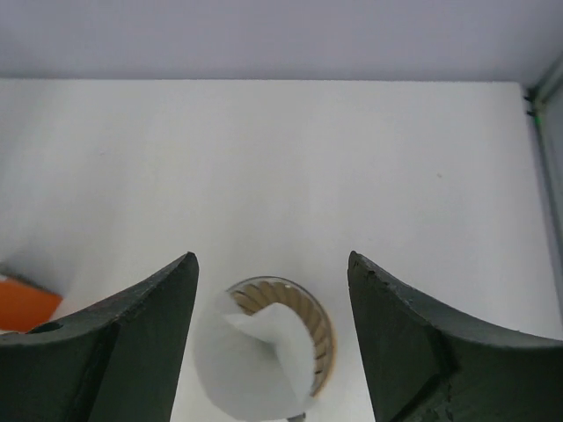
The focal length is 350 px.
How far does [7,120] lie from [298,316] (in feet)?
2.23

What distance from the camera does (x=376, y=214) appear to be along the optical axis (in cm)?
47.8

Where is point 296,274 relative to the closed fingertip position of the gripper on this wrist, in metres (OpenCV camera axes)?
(0.024, 0.061, 0.309)

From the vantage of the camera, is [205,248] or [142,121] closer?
[205,248]

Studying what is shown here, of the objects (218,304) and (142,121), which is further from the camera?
(142,121)

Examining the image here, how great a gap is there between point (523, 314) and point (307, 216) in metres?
0.29

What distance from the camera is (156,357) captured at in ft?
0.32

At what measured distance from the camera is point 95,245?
0.51 m

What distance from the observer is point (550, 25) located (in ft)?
1.48

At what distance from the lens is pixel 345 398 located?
15.62 inches

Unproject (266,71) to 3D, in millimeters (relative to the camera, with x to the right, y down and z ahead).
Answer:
(-26, -243, 587)

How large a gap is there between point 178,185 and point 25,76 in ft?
1.43

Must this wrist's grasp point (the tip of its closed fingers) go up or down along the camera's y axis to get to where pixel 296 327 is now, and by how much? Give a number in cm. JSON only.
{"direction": "down", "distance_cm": 6.6}

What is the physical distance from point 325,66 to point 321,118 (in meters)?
0.09

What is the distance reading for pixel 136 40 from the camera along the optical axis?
1.832 feet

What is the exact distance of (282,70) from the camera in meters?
0.58

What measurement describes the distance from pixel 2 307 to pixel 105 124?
33.1cm

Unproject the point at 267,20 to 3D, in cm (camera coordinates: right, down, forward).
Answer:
(-2.0, -28.1, 49.7)

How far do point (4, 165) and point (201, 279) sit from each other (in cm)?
42.3

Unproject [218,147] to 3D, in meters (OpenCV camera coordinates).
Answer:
(-0.100, -0.106, 0.551)

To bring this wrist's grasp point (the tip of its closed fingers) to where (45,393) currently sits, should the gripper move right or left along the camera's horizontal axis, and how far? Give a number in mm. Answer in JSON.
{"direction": "left", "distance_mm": 34}

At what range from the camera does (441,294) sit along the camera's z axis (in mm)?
429

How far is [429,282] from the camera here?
43.6 cm

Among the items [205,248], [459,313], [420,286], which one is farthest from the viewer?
[205,248]

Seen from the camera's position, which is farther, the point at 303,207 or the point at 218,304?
the point at 303,207

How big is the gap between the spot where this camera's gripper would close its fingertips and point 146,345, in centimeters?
6.9

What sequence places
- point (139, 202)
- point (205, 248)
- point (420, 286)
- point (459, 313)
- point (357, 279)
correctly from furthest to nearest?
point (139, 202)
point (205, 248)
point (420, 286)
point (357, 279)
point (459, 313)
